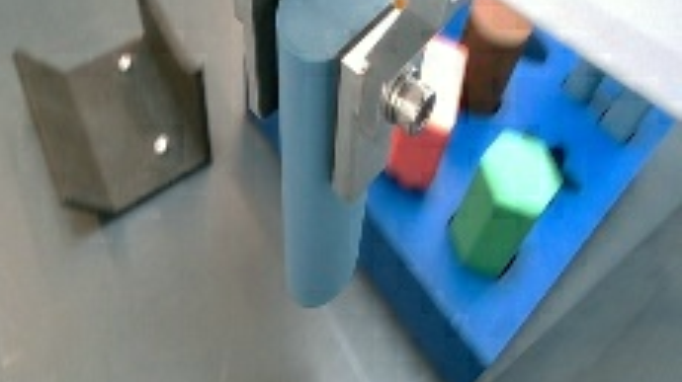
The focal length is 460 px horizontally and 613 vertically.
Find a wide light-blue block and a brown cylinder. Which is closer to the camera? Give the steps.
Wide light-blue block: at (330, 1), depth: about 12.7 cm
Brown cylinder: at (496, 37), depth: about 28.6 cm
Comparison: 12.7 < 28.6
Closer to the camera: wide light-blue block
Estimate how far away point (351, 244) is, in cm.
17.7
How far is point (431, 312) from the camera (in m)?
0.28
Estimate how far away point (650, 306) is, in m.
0.29
